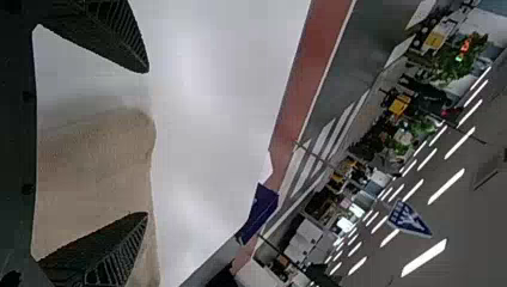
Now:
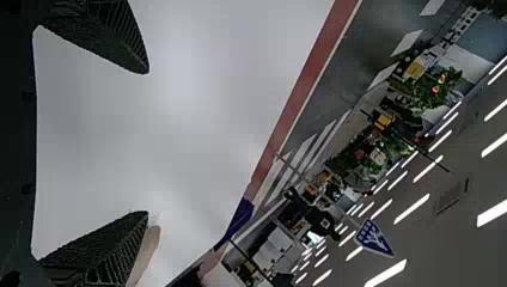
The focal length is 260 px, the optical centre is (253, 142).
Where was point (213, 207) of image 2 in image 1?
[230, 184]
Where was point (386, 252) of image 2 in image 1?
[423, 232]
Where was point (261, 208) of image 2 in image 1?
[286, 201]
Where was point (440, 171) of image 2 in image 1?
[474, 144]
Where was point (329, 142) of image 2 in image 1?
[350, 127]
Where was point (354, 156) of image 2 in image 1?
[377, 139]
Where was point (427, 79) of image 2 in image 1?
[448, 49]
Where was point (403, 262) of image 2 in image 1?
[443, 242]
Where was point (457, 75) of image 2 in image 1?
[482, 40]
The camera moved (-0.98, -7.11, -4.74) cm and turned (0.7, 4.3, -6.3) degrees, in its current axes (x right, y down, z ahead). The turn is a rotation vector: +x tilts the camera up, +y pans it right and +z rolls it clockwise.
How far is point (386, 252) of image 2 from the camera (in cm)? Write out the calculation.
Same point in image 1: (423, 232)
Lens distortion: small
Corrected for the turn = (423, 232) rotated by (-0.7, -4.3, 6.3) degrees = (387, 248)
Shift in y = 248 - 252 = -4 px, too small to triangulate
Depth by eye: about 311.1 cm
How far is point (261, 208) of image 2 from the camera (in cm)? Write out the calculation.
Same point in image 1: (286, 201)
Lens distortion: small
Corrected for the turn = (286, 201) rotated by (-0.7, -4.3, 6.3) degrees = (260, 206)
Shift in y = 206 - 208 = -2 px, too small to triangulate
Depth by eye: about 629.5 cm
